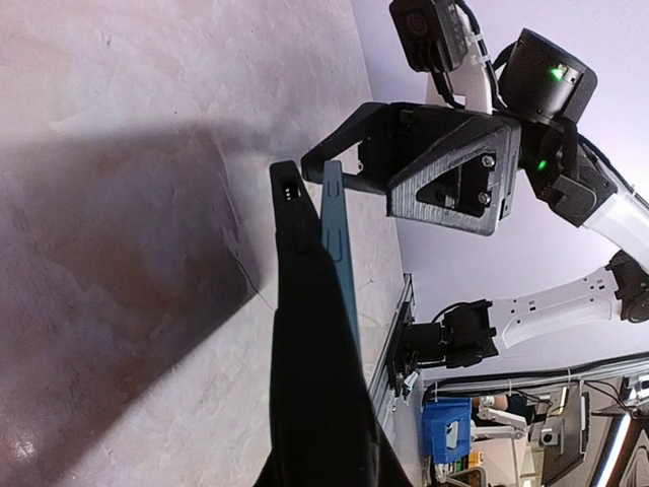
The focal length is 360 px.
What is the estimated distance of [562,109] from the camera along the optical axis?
21.3 cm

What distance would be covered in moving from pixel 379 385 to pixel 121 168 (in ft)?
1.260

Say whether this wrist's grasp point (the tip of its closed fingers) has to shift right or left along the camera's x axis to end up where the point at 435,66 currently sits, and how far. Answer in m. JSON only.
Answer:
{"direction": "right", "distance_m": 0.063}

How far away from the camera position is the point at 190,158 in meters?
0.146

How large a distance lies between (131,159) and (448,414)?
2.656 ft

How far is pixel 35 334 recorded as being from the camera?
0.241 feet

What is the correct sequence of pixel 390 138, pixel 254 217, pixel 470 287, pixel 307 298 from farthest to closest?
1. pixel 470 287
2. pixel 390 138
3. pixel 254 217
4. pixel 307 298

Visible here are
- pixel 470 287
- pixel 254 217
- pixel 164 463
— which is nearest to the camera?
pixel 164 463

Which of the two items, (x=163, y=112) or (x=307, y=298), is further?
(x=163, y=112)

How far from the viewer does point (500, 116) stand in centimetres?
18.5

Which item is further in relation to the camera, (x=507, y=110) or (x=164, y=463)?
(x=507, y=110)

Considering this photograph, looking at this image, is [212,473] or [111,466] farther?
[212,473]

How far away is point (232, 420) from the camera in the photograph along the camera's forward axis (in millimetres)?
151

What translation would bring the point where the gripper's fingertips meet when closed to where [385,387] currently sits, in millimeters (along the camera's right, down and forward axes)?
(77, 136, 345)

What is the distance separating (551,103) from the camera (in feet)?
0.697

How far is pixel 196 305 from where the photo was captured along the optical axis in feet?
0.463

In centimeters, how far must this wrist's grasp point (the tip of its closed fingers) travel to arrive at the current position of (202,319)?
7.5

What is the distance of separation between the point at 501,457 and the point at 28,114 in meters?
4.571

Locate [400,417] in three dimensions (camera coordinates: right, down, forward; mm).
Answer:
(112, 261, 491)

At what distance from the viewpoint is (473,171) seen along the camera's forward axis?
0.190m

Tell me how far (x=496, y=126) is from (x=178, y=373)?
19.1 centimetres

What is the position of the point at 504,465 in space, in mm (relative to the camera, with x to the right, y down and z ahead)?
(2064, 2546, 3233)

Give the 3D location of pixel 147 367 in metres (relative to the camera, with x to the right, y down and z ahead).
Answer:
(-0.063, 0.044, 0.111)

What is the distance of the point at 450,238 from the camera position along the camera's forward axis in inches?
27.17

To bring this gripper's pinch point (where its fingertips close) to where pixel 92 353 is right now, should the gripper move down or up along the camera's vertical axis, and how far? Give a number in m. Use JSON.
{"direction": "up", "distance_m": 0.017}

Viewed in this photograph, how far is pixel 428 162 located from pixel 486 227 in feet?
0.209

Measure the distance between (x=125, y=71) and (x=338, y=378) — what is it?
13.1cm
